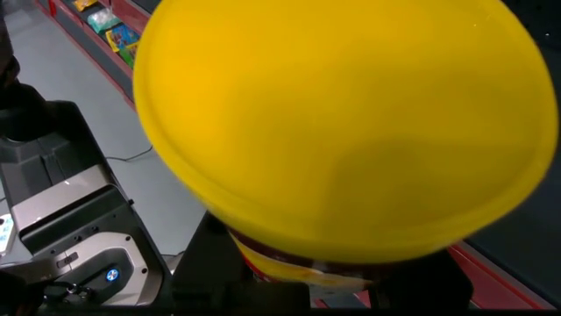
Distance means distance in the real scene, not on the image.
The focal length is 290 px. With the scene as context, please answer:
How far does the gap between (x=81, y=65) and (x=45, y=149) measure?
5.237ft

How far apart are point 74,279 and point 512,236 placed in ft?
1.675

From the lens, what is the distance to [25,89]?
47.0 cm

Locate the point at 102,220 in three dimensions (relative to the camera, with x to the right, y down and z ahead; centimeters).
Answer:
(-28.1, 9.7, 45.4)

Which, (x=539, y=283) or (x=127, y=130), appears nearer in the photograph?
(x=539, y=283)

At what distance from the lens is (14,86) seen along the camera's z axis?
452 mm

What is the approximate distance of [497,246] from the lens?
0.232m

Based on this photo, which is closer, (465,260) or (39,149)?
(465,260)

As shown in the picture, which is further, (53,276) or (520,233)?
(53,276)

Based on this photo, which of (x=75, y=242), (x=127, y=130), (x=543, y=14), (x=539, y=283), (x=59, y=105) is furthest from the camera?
(x=127, y=130)

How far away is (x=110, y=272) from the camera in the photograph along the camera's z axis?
0.411 m

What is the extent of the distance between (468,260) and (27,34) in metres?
2.687

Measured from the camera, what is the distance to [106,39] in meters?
1.058

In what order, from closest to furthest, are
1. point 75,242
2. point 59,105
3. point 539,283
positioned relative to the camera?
1. point 539,283
2. point 75,242
3. point 59,105

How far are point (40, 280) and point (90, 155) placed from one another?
20.8cm

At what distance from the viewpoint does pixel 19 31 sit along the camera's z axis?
1973mm

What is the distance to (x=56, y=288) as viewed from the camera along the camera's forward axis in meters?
0.361

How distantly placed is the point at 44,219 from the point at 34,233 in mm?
23

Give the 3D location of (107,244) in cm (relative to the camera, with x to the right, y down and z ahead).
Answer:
(-25.1, 12.4, 41.8)

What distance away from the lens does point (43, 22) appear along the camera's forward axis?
1.989 m

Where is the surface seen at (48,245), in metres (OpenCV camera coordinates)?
(-0.347, 0.129, 0.429)

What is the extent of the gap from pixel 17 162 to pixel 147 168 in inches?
36.68

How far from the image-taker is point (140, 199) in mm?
1317
